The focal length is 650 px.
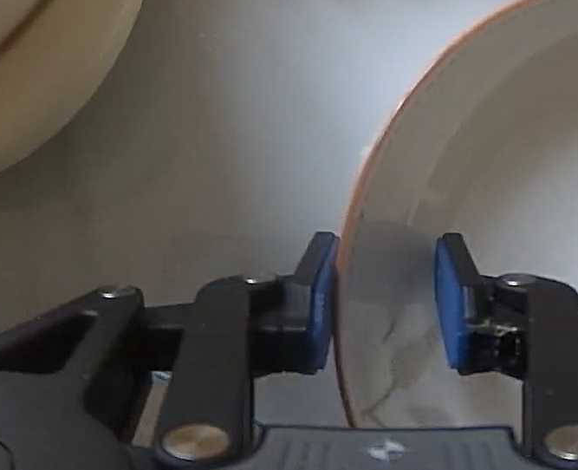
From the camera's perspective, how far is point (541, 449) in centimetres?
6.4

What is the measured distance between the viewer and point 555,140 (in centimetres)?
16.8

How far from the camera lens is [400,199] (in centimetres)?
15.8

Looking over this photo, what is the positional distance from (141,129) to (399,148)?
2.74 inches

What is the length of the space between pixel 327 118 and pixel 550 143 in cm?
6.2

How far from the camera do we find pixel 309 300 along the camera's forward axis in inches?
4.47

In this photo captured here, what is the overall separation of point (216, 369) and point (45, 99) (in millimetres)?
90

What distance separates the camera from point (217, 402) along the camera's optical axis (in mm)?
76

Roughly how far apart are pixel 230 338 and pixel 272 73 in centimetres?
10.4

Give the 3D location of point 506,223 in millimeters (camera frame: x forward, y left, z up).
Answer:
(170, -58, 2)

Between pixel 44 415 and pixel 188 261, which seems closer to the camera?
pixel 44 415

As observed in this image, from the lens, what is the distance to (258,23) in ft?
0.580

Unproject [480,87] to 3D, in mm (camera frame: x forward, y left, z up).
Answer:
(156, -48, 37)

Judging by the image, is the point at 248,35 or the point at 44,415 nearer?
the point at 44,415

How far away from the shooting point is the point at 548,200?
0.561ft

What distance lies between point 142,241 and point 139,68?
4.7 cm

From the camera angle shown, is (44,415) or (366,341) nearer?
(44,415)

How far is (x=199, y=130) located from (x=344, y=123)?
0.040 m

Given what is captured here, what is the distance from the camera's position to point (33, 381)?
0.076m

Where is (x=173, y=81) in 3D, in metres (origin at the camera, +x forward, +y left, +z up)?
(0.174, 0.032, 0.041)

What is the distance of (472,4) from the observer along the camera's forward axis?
181 mm
